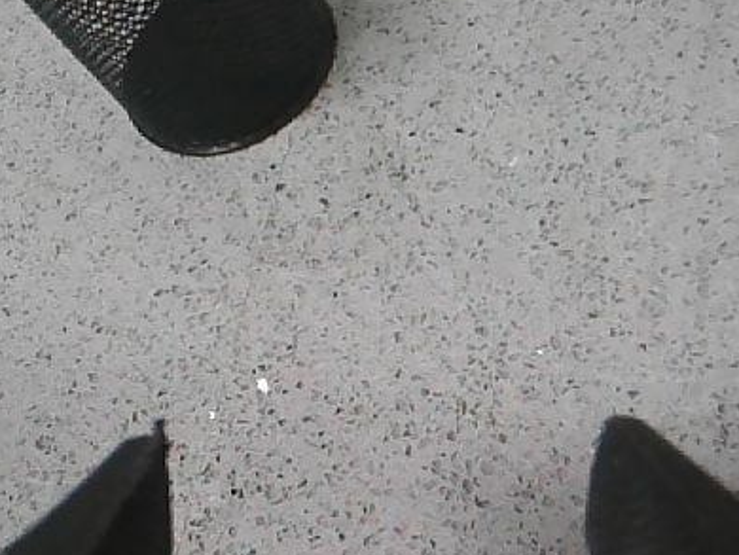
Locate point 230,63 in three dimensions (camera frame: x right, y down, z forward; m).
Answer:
(-0.043, -0.067, 0.287)

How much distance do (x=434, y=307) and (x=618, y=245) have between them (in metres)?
0.056

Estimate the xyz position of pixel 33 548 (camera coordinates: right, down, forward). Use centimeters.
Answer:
(-3.1, 2.5, 8.7)

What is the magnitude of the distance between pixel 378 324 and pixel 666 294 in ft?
0.271

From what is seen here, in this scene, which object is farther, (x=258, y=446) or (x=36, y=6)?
(x=258, y=446)

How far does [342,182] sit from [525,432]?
0.102m

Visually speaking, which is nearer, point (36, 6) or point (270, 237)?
point (36, 6)

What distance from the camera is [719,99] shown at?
275 mm

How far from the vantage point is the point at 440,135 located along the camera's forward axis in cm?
29.9

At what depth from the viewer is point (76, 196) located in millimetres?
331

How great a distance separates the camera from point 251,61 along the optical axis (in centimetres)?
29.2

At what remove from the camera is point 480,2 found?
1.037 ft

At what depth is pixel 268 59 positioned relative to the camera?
0.296 metres

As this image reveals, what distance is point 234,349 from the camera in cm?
28.8

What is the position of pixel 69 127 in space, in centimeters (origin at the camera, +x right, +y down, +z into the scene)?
(-11.2, -5.6, 34.6)

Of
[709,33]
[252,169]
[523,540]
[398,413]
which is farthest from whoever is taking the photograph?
[252,169]

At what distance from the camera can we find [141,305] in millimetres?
304

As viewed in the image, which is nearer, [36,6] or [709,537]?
[709,537]

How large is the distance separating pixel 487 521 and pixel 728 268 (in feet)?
0.312

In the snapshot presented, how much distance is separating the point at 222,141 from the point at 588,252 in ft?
0.428

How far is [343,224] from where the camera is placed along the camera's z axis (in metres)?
0.295

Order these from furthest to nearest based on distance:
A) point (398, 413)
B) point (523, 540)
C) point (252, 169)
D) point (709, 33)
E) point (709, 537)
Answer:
point (252, 169) → point (709, 33) → point (398, 413) → point (523, 540) → point (709, 537)

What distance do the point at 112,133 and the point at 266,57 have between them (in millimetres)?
77
